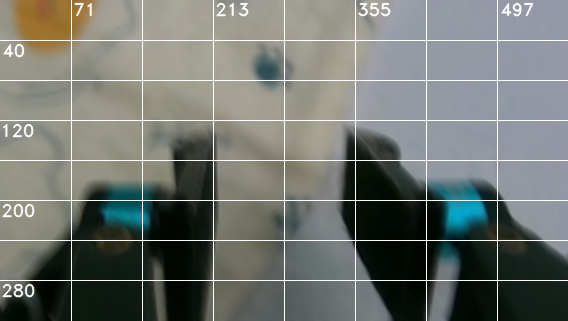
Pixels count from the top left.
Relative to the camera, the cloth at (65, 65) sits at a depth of 15 cm.
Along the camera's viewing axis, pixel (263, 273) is 12 cm out.
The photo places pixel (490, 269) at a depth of 6 cm.
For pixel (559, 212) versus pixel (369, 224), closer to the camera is pixel (369, 224).
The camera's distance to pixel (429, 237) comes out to 7 cm.
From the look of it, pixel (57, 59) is 15 cm from the camera.
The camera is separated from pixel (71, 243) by 7 cm.
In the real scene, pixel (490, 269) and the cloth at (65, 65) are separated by 14 cm, point to point.
